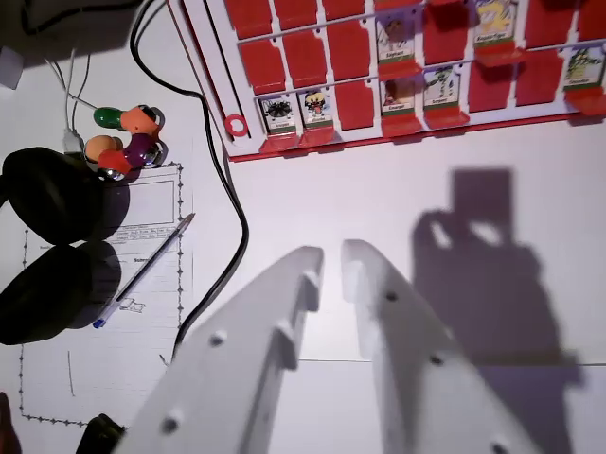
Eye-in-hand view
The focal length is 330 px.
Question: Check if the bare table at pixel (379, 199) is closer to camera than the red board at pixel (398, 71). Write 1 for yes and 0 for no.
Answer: 0

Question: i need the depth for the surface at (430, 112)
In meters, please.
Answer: ~0.250 meters

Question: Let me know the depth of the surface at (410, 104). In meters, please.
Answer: ~0.248 meters

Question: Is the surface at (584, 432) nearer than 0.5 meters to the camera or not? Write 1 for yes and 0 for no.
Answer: 1

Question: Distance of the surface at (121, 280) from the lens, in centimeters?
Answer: ~31.5 centimeters

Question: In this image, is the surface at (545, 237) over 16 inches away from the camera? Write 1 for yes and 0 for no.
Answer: 0

